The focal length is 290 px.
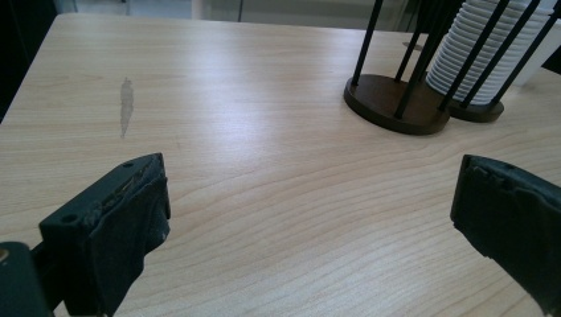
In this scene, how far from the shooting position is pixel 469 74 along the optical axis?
301 millimetres

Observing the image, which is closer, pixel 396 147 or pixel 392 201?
pixel 392 201

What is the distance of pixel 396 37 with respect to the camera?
559mm

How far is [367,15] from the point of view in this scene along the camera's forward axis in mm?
1731

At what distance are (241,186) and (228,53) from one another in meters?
0.226

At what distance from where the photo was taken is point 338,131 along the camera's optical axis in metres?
0.250

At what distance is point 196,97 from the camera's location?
0.255 meters

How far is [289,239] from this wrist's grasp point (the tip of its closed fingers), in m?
0.056

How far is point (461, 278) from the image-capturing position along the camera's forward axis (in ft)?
0.505

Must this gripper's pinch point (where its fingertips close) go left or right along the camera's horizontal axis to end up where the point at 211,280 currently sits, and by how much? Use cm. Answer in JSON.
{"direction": "left", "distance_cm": 4.1}

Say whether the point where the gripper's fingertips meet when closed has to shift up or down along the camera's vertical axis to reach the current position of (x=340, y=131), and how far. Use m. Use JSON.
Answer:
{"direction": "up", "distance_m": 0.031}

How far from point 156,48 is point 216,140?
0.185m

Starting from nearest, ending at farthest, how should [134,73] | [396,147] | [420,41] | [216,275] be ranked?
[216,275] < [396,147] < [134,73] < [420,41]

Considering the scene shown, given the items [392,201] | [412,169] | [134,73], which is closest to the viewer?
[392,201]

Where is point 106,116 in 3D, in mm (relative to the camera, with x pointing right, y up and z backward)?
(-129, 31, -212)

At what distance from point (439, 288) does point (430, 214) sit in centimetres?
5.4

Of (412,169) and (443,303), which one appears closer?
(443,303)

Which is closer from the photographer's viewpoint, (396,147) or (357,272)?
(357,272)

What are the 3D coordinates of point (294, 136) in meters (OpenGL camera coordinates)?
(0.011, 0.018, -0.232)

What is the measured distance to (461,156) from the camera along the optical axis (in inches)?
9.89

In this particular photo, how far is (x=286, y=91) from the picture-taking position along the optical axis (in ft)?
0.960

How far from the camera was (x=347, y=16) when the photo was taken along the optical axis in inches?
66.40

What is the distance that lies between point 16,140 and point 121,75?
4.27 inches

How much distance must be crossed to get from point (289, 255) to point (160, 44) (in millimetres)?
301

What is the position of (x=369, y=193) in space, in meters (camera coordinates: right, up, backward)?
(0.061, -0.024, -0.195)

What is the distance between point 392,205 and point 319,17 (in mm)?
1670

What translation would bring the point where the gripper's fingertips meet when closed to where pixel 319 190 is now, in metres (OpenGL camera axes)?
(0.016, -0.014, -0.075)
